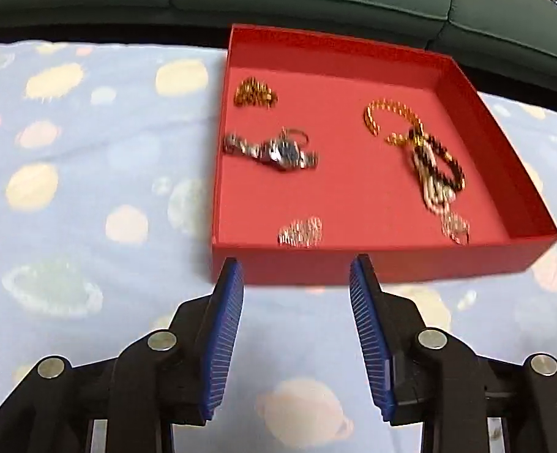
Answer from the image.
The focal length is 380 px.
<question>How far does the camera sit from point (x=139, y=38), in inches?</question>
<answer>39.2in</answer>
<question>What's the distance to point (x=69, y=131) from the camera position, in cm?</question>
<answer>27.7cm</answer>
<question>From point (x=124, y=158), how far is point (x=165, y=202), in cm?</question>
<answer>5.5cm</answer>
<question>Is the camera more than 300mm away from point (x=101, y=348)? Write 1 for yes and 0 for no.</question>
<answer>0</answer>
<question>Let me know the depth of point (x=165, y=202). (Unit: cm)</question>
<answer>25.5cm</answer>
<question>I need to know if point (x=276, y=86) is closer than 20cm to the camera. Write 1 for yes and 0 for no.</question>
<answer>0</answer>
